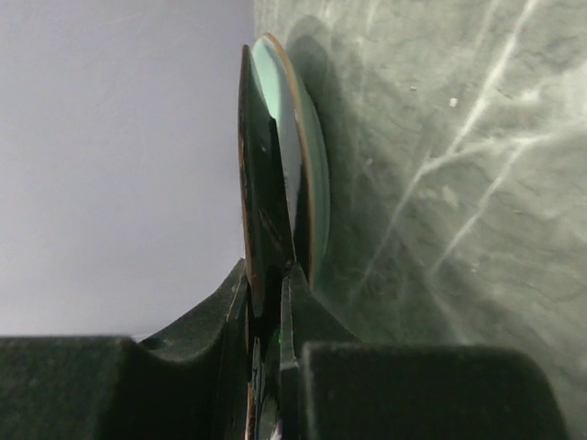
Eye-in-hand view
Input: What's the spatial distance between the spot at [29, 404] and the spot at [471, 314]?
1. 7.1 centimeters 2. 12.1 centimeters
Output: 2.
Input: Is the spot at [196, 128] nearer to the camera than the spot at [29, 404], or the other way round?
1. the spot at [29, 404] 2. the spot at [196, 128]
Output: 1.
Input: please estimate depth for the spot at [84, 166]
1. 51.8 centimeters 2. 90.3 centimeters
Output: 1.
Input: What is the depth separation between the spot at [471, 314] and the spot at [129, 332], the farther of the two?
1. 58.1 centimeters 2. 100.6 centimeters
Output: 1.
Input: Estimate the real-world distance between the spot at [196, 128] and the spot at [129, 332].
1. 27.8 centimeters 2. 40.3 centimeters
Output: 2.
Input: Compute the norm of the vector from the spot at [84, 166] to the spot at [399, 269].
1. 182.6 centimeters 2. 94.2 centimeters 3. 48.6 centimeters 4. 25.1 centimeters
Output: 3.
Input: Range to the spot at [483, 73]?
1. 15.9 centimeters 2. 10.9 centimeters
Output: 2.
